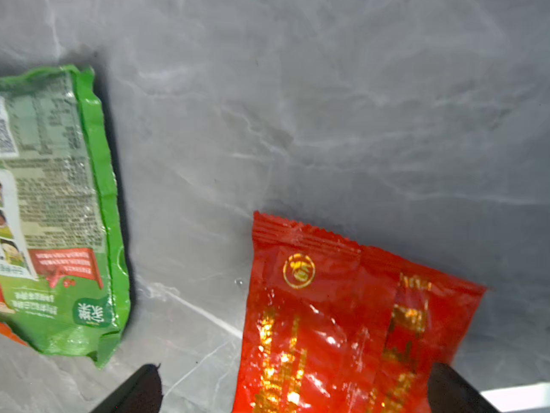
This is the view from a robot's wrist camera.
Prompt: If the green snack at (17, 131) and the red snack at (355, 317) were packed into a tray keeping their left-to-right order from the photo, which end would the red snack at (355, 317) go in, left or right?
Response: right

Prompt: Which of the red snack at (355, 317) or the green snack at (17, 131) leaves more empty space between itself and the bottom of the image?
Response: the green snack

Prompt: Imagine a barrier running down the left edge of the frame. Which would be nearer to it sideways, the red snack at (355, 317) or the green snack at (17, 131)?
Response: the green snack

